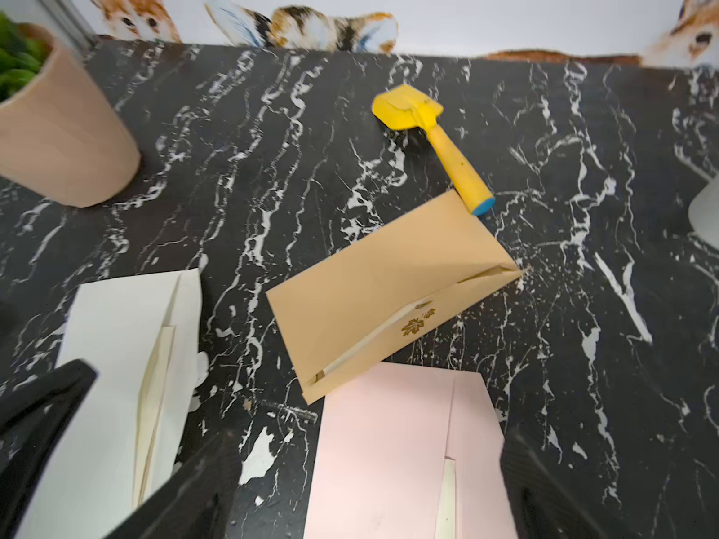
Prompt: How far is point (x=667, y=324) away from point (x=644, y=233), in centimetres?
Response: 8.3 centimetres

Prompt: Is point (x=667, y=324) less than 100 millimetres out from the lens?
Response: nope

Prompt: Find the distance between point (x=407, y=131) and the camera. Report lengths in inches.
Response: 14.2 inches

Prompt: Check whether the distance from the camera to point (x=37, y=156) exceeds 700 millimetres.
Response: nope

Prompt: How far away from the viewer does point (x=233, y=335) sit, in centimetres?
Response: 28.0 centimetres

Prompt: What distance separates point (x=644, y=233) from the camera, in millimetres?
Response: 276 millimetres

